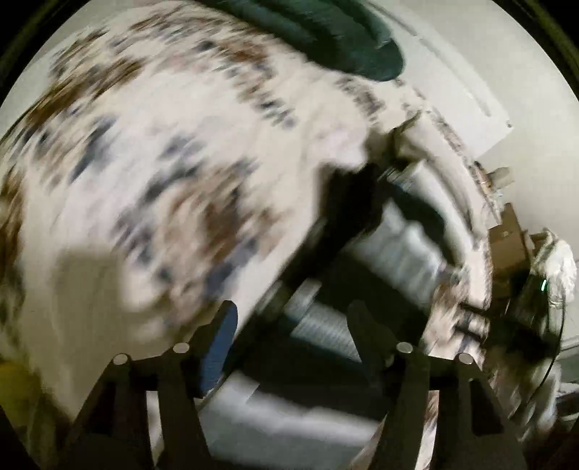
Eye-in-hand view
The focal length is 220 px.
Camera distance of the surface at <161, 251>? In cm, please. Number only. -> 19.4
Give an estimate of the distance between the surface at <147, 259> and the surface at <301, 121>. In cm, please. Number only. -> 32.9
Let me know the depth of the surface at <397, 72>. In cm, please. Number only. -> 75.1
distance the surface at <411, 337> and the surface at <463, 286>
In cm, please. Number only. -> 31.6
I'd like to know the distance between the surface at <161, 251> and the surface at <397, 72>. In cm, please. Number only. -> 122.5
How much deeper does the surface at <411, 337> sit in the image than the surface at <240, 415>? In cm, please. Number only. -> 9.9
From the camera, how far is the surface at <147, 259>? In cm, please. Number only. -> 18.5
